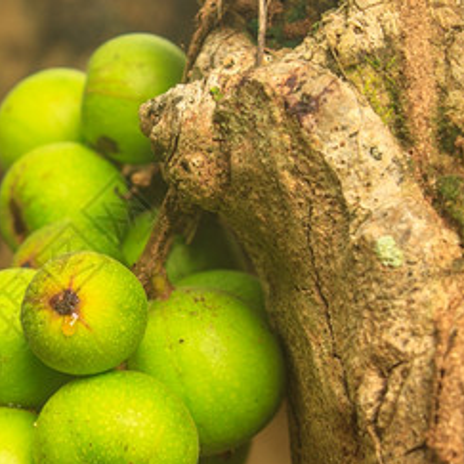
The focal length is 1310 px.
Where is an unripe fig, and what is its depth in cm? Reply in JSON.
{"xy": [214, 363], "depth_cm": 28.8}
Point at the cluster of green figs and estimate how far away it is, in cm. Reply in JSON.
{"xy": [94, 329], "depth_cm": 27.4}
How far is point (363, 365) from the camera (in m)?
0.268
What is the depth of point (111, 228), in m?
0.317
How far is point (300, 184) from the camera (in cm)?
27.6
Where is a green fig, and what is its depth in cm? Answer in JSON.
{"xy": [115, 447], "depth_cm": 27.3}
